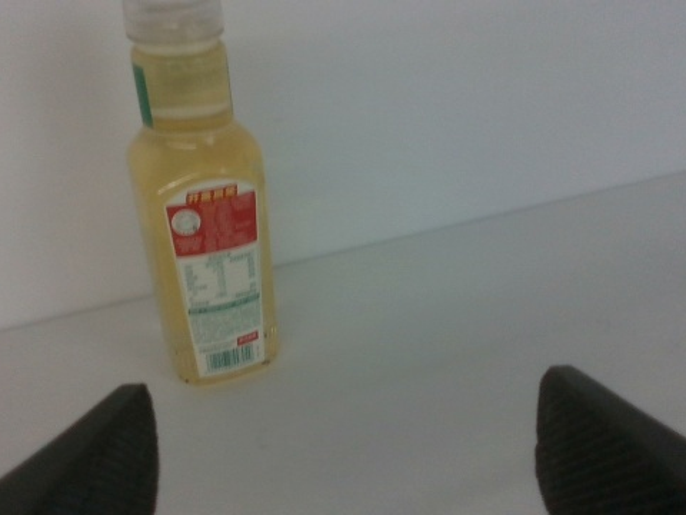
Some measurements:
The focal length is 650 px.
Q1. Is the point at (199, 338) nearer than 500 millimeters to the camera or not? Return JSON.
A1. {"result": true}

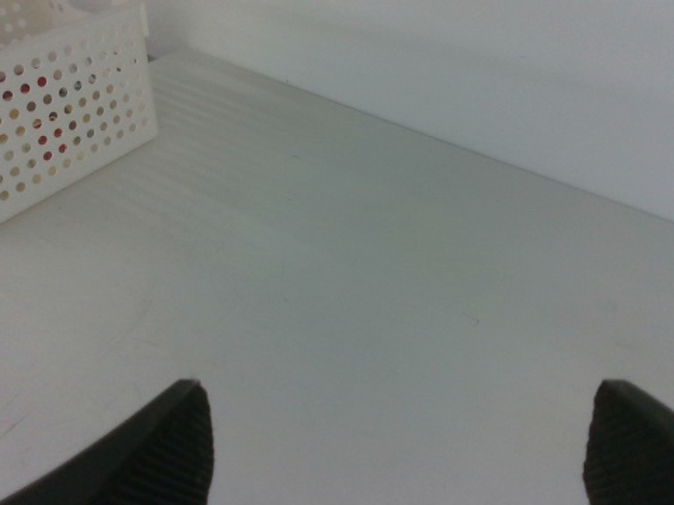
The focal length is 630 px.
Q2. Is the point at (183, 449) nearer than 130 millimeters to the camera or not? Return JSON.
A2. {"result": true}

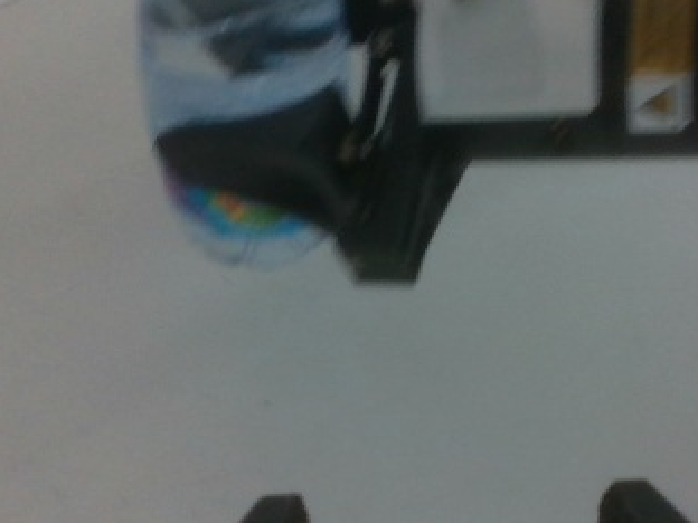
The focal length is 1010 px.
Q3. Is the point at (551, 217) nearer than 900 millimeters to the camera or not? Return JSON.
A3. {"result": true}

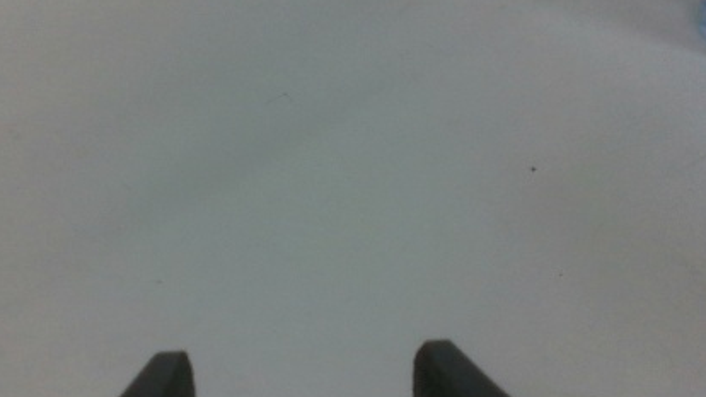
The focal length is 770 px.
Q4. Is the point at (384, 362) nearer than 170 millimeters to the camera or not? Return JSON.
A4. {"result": false}

